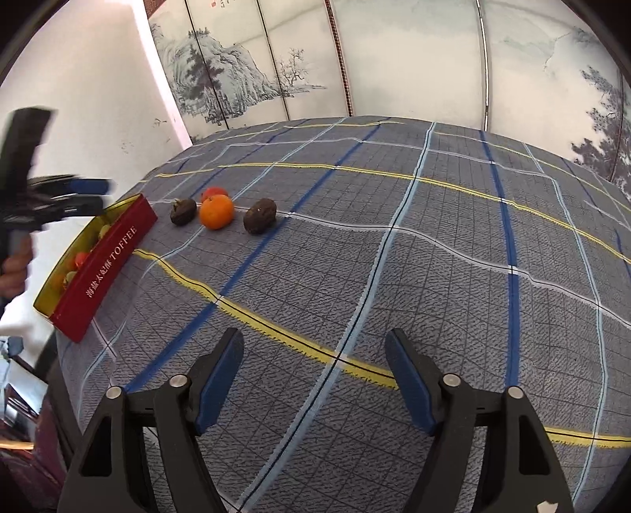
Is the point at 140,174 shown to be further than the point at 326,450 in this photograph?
Yes

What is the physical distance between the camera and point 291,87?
92.1cm

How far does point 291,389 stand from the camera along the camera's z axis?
0.405 ft

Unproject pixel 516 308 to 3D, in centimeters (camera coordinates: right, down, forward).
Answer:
(13.6, 2.7, 11.9)

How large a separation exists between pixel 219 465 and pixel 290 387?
6.5 cm

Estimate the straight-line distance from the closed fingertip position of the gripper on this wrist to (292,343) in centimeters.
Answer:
2.2

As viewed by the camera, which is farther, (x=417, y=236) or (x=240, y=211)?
(x=240, y=211)

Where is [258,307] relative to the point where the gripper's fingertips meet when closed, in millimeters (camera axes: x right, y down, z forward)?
(-40, -9, 37)

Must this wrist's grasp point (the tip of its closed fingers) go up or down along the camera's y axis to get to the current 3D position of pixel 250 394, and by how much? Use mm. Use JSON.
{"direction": "down", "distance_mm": 36}

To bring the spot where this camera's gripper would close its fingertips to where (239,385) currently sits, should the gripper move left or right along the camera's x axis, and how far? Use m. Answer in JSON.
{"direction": "left", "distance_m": 0.046}

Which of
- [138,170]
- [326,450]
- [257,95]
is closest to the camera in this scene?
[326,450]

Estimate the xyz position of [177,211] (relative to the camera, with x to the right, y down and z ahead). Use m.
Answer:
(-0.173, -0.073, 0.269)

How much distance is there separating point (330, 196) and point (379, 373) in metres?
0.186

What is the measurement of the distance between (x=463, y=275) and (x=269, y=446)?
6.43 inches

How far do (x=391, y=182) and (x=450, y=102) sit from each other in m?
0.643

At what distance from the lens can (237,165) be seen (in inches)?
15.08

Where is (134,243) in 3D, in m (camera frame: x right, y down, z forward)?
(-0.254, -0.035, 0.276)

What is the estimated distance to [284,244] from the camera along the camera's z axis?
208 mm

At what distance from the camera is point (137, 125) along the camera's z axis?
3.955 ft

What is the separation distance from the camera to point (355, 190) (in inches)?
9.81

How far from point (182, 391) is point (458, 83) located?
0.899 m

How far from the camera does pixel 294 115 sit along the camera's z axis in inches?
41.21

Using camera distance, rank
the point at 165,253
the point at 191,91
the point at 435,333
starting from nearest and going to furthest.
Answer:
1. the point at 435,333
2. the point at 165,253
3. the point at 191,91

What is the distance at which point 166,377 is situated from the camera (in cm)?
13.5

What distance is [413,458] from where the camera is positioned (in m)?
0.082

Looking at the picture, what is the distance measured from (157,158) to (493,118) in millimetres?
2065

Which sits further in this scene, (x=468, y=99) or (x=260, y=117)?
(x=260, y=117)
